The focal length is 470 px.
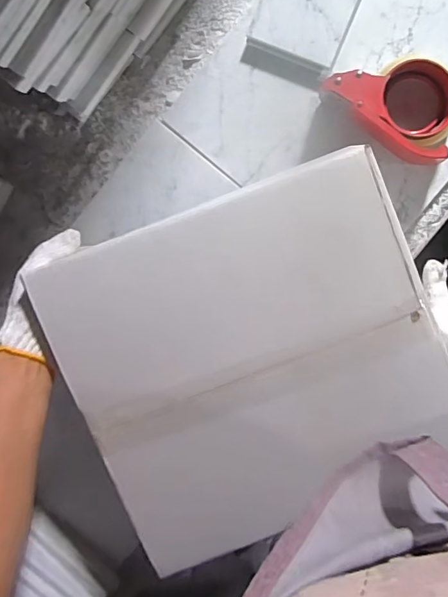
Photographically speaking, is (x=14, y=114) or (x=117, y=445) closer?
(x=117, y=445)

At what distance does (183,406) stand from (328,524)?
19.4cm

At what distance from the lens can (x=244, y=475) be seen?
1.619 ft

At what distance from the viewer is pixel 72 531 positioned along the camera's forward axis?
0.697 meters

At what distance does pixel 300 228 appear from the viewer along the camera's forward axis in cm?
42.2

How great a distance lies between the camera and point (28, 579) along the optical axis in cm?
63.2

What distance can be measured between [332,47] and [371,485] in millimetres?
417

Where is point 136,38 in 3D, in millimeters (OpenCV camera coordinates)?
(-98, -295, 502)

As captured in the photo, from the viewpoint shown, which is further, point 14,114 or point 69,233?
point 14,114

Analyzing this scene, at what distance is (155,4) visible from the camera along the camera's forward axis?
1.597ft

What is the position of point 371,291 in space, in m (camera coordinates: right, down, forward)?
(0.136, -0.009, 0.417)

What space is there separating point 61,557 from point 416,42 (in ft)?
2.408

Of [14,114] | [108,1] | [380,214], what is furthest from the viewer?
[14,114]

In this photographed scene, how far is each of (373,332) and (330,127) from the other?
0.232m

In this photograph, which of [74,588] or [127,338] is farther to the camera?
[74,588]

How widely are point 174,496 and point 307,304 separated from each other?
0.727 ft

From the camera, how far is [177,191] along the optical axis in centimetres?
55.6

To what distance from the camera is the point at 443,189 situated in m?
0.483

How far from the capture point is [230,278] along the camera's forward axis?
0.447 metres

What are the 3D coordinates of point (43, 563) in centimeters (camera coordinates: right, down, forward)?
(-19.5, 28.9, 65.2)

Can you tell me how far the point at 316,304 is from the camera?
1.438ft

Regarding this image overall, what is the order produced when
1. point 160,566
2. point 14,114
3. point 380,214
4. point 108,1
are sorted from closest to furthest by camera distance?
point 380,214 → point 108,1 → point 160,566 → point 14,114

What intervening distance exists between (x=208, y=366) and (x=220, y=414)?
4.7 centimetres
